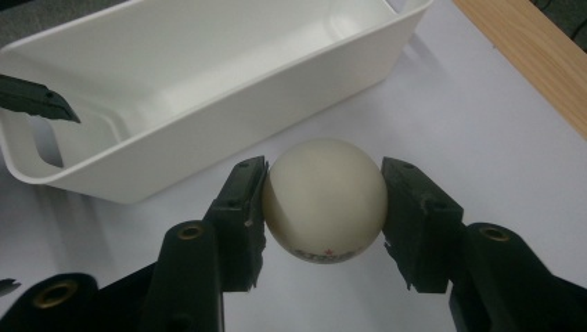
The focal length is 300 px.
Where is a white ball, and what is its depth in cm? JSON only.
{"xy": [324, 191], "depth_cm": 8.4}
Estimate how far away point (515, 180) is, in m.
0.255
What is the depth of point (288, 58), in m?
0.291
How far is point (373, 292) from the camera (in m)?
0.227
